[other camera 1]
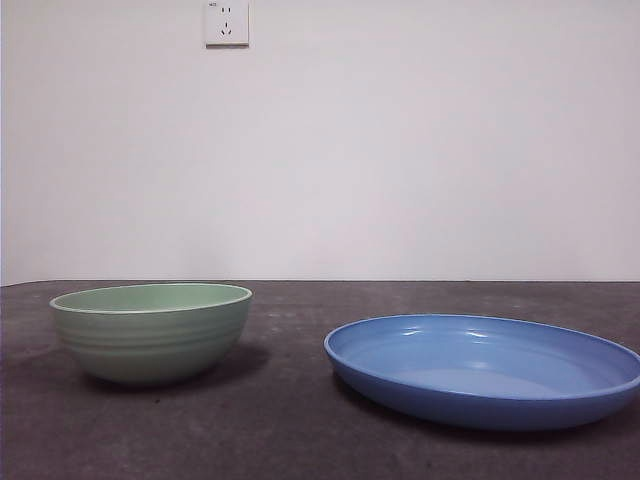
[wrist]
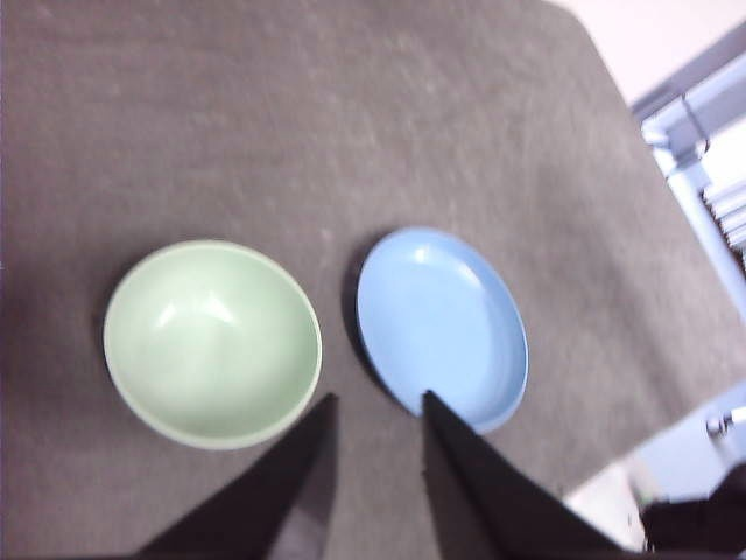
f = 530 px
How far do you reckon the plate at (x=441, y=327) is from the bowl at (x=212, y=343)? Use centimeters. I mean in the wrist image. Roughly 22.3 centimetres in a straight line.
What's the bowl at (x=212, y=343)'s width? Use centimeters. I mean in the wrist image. Roughly 13.8 centimetres.
